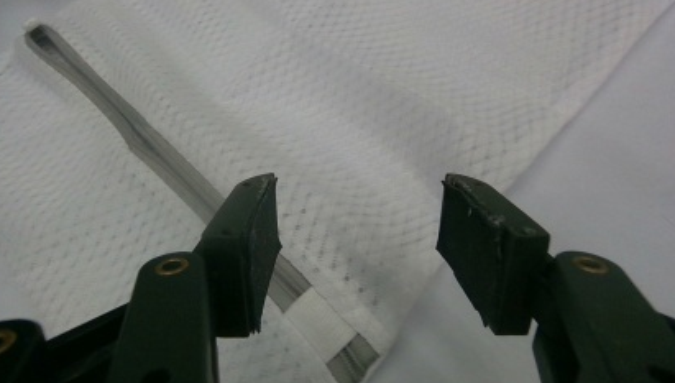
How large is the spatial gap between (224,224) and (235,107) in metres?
0.127

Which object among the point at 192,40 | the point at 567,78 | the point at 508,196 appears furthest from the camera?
the point at 192,40

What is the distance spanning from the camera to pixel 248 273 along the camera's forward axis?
0.245ft

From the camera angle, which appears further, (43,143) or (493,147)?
(43,143)

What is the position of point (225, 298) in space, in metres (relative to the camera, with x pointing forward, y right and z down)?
(0.074, -0.023, 0.022)

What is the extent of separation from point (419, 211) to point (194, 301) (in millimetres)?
111

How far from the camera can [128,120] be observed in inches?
7.51

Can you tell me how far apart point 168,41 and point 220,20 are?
0.114 feet

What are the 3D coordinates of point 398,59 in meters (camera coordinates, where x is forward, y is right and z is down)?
(0.193, 0.033, -0.071)

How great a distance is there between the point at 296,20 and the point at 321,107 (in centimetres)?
6.9

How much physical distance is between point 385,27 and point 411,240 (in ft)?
0.423

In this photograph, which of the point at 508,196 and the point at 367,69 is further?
the point at 367,69

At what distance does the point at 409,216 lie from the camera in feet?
0.500

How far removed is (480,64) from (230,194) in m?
0.156

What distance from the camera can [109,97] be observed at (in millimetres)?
201

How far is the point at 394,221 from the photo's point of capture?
151mm

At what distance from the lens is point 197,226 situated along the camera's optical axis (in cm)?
15.7

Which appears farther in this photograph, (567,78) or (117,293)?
(567,78)

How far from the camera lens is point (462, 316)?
140 mm

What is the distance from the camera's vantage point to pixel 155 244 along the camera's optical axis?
0.156 meters

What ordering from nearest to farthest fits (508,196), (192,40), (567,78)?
(508,196), (567,78), (192,40)

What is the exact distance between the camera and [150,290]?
6.4cm

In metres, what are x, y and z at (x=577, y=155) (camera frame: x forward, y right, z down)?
(0.165, 0.112, -0.017)
